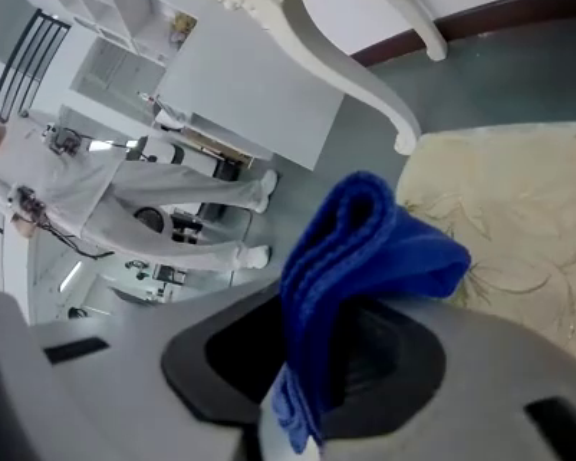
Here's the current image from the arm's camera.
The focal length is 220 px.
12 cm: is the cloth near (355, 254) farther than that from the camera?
no

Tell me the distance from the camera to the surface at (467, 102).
about 41.5 cm

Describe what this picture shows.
A gripper's wrist camera sees a folded blue cloth up close, with a cream patterned surface, pale curved furniture legs and a person in light clothing in the room beyond.

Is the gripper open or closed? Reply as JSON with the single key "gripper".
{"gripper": "closed"}

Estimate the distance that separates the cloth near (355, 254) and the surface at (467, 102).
about 67.7 cm

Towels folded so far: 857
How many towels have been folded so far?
So far, 857 towels have been folded.

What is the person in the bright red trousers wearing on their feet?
The person's trousers are pale, not red, and they have white shoes on.

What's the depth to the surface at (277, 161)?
about 140.6 cm

